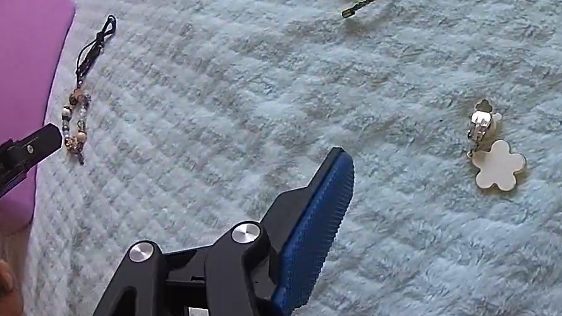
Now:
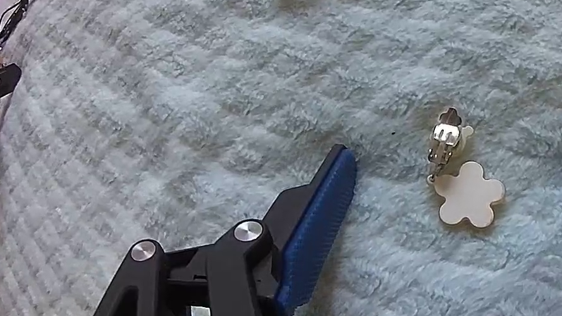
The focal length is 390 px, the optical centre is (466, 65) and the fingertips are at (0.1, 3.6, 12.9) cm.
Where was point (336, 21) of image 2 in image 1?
[393, 40]
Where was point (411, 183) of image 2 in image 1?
[457, 159]
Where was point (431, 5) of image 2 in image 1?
[466, 22]
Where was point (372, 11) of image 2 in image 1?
[420, 30]
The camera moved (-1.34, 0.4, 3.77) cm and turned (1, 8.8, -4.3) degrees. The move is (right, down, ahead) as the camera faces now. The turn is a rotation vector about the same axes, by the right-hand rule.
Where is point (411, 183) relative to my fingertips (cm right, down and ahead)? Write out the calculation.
In image 1: (457, 159)
Lens distortion: small
Without the rotation = (457, 159) rotated by (-1, -8.8, 4.3) degrees = (389, 165)
Disparity in x = 389 − 411 = -22 px
Pixels from centre = 389 − 466 = -77 px
Depth = (focal length × move right − pixels from centre × move ahead) ÷ disparity = (390 × (-1.34) − (-77) × 3.77) ÷ (-22) = (-522.6 − (-290.29)) ÷ (-22) = -232.31 ÷ (-22) = 10.6 cm
Right of the camera = (x − centre x) × depth ÷ focal length = (411 − 466) × 10.6 ÷ 390 = -1.5 cm
Down from the camera = (y − centre y) × depth ÷ focal length = (183 − 65) × 10.6 ÷ 390 = 3.2 cm
From the fingertips = (right, down, depth) − fingertips = (-1.5, 3.2, 10.6) − (0.1, 3.6, 12.9) = (-1.6, -0.4, -2.3) cm
Between the fingers? yes
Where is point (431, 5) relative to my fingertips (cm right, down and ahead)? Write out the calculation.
In image 1: (466, 22)
Lens distortion: small
Without the rotation = (466, 22) rotated by (-1, -8.8, 4.3) degrees = (409, 26)
Disparity in x = 409 − 431 = -22 px
Pixels from centre = 409 − 466 = -57 px
Depth = (focal length × move right − pixels from centre × move ahead) ÷ disparity = (390 × (-1.34) − (-57) × 3.77) ÷ (-22) = (-522.6 − (-214.89)) ÷ (-22) = -307.71 ÷ (-22) = 14.0 cm
Right of the camera = (x − centre x) × depth ÷ focal length = (431 − 466) × 14.0 ÷ 390 = -1.3 cm
Down from the camera = (y − centre y) × depth ÷ focal length = (5 − 65) × 14.0 ÷ 390 = -2.2 cm
From the fingertips = (right, down, depth) − fingertips = (-1.3, -2.2, 14.0) − (0.1, 3.6, 12.9) = (-1.4, -5.8, 1.1) cm
Between the fingers? no
